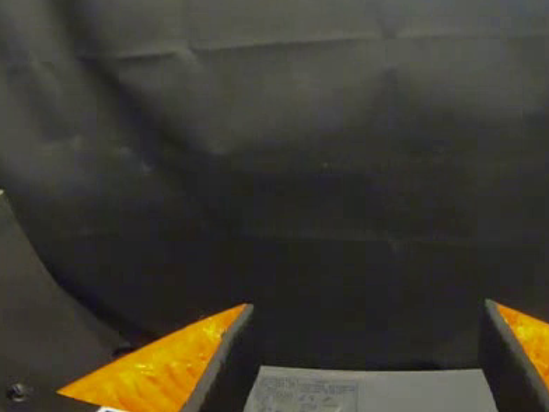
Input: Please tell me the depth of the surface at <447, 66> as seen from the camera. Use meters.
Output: Roughly 0.608 meters
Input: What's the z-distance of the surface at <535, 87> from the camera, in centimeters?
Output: Roughly 59.3 centimeters
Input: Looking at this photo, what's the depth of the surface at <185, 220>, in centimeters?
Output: Roughly 86.4 centimeters
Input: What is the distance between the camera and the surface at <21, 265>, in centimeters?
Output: Roughly 23.1 centimeters
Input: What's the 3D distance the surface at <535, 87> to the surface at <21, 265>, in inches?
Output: Roughly 27.3 inches
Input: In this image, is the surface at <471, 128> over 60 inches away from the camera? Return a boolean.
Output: False
